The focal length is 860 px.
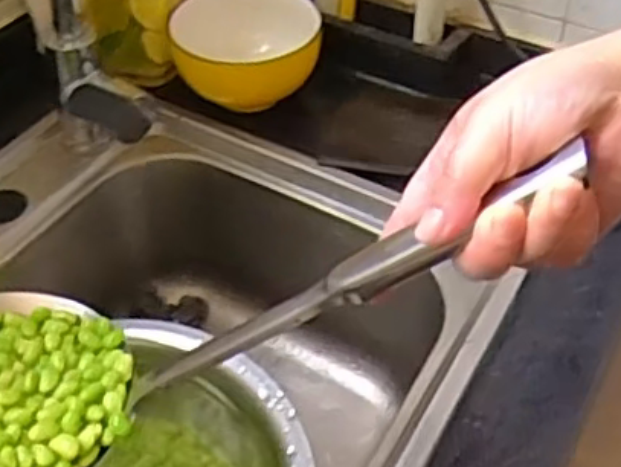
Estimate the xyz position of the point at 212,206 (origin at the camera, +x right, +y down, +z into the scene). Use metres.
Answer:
(-0.087, -0.025, 0.760)

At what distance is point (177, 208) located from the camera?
0.765 m

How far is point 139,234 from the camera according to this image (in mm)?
786

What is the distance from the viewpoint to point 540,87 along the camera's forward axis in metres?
0.336

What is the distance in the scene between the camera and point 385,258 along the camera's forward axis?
371 mm

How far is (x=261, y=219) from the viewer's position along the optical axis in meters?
0.751

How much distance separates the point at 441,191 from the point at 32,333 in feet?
0.889

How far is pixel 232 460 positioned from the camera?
69.0 centimetres

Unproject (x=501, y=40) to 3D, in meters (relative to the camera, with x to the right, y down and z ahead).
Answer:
(0.177, -0.180, 0.793)

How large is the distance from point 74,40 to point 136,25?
0.113 metres

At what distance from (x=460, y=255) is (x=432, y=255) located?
1.2 centimetres

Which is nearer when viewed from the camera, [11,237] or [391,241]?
[391,241]

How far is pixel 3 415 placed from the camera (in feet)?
1.414

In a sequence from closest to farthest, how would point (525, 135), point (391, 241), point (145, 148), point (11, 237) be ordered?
point (525, 135) → point (391, 241) → point (11, 237) → point (145, 148)

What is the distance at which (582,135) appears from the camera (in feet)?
1.104

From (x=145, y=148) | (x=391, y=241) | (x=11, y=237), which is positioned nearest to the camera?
(x=391, y=241)

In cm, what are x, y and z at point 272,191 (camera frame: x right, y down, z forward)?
(-3.3, -3.6, 72.3)

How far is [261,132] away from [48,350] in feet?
1.088

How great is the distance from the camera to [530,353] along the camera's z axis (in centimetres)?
57.9

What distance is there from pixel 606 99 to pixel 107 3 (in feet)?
1.751

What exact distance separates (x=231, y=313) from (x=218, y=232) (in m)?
0.075

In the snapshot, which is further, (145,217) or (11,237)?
(145,217)

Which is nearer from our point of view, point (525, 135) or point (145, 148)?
point (525, 135)
